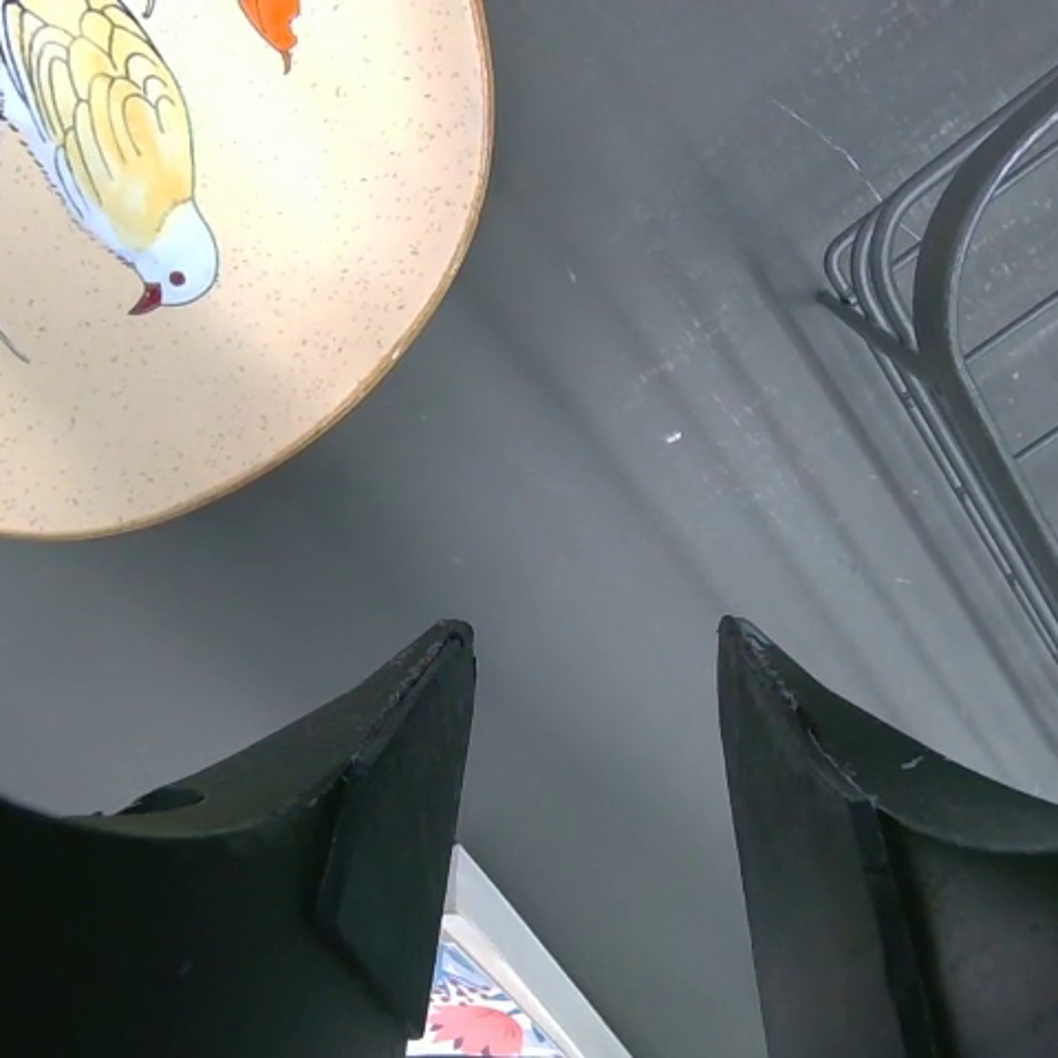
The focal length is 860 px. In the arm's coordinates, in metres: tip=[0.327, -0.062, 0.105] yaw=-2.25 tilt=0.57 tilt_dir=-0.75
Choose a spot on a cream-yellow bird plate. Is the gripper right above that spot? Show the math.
Cream-yellow bird plate: at (170, 225)
Going straight down, the gripper lands at: (581, 501)
Gap right in the picture ≈ -0.093 m
Gap up in the picture ≈ 0.071 m
Picture right, in the arm's axes = (cos(yaw), sin(yaw)) = (cos(-2.25), sin(-2.25)) = (-0.628, -0.778)
Picture up, in the arm's axes = (-sin(yaw), cos(yaw)) = (0.778, -0.628)
Move = gap right × picture right + gap up × picture up = -0.093 × (-0.628, -0.778) + 0.071 × (0.778, -0.628) = (0.114, 0.028) m
Target = tip + move = (0.327, -0.062) + (0.114, 0.028) = (0.441, -0.034) m
Length of the move = √(0.114² + 0.028²) = 0.117 m
Lined up (within 0.02 m)? 0.117 ≥ 0.02, so no
